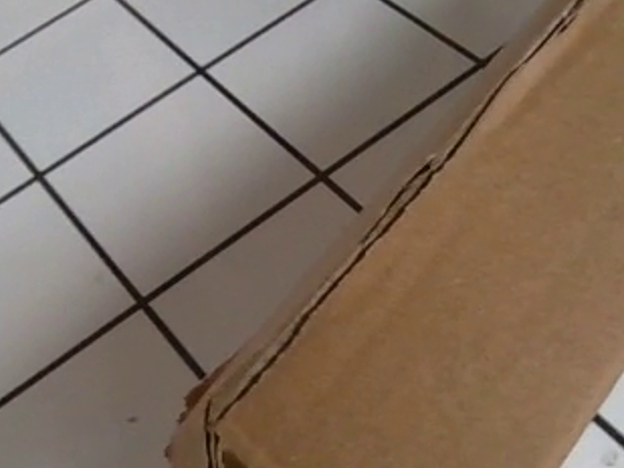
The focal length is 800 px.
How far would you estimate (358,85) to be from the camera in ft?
1.317

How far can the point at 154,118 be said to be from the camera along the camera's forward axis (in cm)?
40.5

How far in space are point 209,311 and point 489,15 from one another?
0.697 ft

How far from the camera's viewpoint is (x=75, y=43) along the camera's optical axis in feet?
1.468

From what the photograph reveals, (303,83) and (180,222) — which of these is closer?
(180,222)

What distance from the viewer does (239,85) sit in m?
0.412

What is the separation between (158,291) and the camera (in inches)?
13.49

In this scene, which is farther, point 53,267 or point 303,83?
point 303,83

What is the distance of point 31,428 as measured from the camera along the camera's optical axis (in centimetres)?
31.0

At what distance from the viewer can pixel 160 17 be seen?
0.451m

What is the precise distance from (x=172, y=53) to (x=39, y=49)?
0.264ft

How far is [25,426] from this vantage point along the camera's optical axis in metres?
0.310

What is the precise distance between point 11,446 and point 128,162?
0.149 meters

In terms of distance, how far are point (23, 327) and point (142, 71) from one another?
158mm

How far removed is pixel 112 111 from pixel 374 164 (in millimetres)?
141

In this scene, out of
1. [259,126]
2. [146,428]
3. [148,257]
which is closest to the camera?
[146,428]

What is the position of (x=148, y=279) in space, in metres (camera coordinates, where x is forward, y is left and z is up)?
(0.347, 0.072, -0.020)

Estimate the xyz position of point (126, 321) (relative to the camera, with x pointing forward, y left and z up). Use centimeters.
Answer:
(33.5, 7.9, -3.7)

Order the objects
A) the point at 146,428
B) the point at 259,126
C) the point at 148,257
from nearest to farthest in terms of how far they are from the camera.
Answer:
the point at 146,428 → the point at 148,257 → the point at 259,126

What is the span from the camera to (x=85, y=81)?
428 millimetres

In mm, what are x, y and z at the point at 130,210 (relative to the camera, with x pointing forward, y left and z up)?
(371, 85, 11)

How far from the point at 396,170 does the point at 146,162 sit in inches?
4.73

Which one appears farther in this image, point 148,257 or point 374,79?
point 374,79
